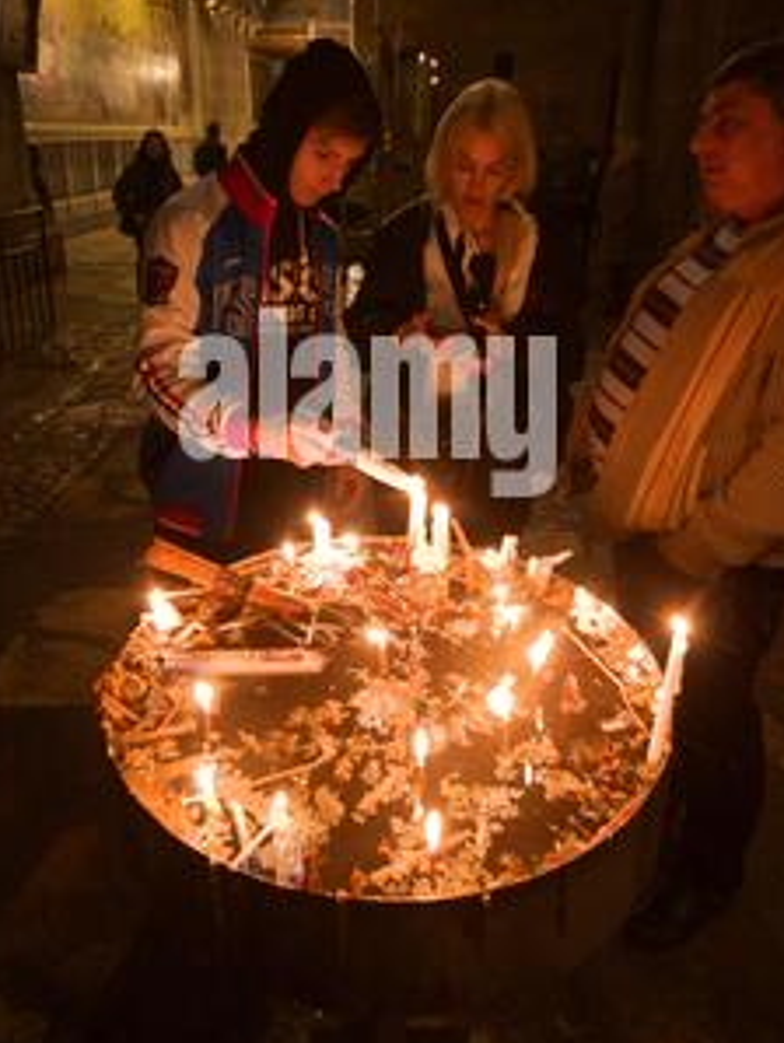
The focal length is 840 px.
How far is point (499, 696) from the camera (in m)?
1.92
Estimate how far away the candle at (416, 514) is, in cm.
257.7
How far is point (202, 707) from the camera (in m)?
1.84
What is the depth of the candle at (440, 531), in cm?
253.5
